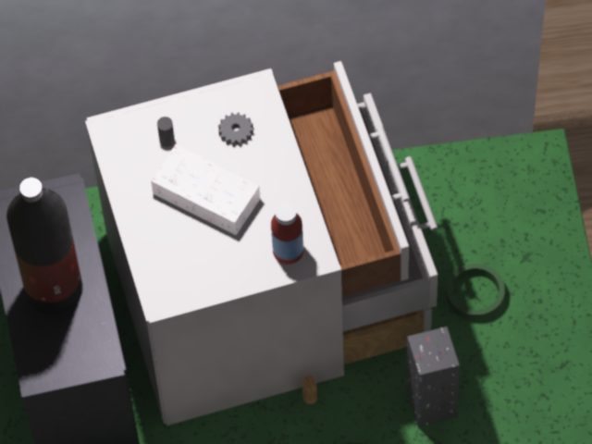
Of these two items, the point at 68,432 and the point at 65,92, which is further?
the point at 65,92

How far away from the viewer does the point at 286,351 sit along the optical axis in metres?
4.195

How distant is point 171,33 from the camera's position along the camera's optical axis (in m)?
4.595

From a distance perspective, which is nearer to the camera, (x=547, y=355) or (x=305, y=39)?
(x=547, y=355)

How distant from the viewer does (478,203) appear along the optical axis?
4478 millimetres

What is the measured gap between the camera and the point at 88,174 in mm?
4968

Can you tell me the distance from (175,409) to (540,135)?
2.613 ft

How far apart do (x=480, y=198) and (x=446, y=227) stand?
3.11 inches

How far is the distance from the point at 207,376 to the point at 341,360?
0.752 feet

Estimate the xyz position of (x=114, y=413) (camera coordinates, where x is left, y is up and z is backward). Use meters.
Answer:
(0.277, -0.293, -4.124)

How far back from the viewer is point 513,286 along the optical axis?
4402 mm

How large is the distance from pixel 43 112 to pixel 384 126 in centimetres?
63.6

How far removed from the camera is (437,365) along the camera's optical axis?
412.4 centimetres

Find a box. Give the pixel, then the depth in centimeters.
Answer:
(205, 190), 404.0 centimeters

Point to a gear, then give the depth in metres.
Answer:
(232, 124), 4.125 metres

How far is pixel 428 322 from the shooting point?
14.064 ft

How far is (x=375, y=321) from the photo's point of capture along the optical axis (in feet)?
13.884

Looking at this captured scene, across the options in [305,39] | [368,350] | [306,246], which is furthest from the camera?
[305,39]

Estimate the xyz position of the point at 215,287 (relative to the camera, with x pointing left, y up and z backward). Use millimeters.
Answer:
(120, -97, -4006)
